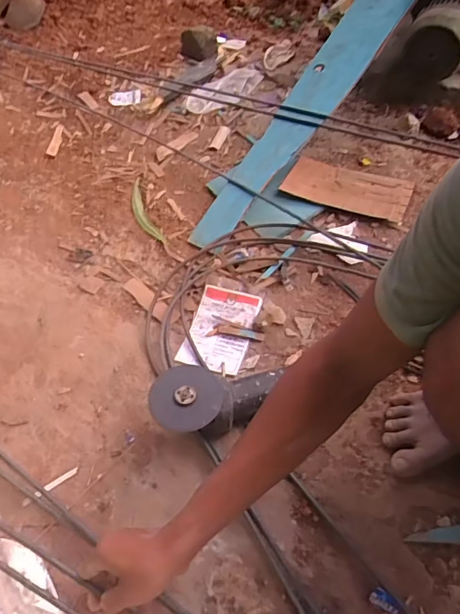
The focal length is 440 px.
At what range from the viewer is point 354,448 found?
0.635 m

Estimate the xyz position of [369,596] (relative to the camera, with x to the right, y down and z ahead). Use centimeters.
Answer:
(17.1, 35.5, 53.8)

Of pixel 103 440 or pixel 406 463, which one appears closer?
pixel 406 463

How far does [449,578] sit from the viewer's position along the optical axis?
0.544 meters

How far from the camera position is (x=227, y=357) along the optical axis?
0.744m

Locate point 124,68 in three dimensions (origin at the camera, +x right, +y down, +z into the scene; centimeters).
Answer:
(-31.1, -70.2, 129.0)

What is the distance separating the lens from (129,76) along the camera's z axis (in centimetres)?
124.4

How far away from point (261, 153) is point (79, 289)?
480mm

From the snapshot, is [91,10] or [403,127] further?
[91,10]

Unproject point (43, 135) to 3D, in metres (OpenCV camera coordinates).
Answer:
(-0.497, -0.457, 1.169)

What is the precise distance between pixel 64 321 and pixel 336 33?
909 millimetres

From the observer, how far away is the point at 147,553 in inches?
17.49

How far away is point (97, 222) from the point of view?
0.975m

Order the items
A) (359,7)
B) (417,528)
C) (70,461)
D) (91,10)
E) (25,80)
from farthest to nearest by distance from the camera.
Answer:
(91,10) > (25,80) > (359,7) > (70,461) > (417,528)

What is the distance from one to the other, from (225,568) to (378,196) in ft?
2.419

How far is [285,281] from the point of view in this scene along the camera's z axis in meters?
0.829

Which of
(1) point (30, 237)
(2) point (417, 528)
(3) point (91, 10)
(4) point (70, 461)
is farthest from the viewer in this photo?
(3) point (91, 10)

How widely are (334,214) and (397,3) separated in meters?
0.620

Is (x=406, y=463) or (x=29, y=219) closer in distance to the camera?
(x=406, y=463)

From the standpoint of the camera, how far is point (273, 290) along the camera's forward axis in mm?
821

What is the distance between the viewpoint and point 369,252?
83.5 cm

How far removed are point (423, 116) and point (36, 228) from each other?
37.81 inches

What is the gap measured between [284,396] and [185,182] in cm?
70.2
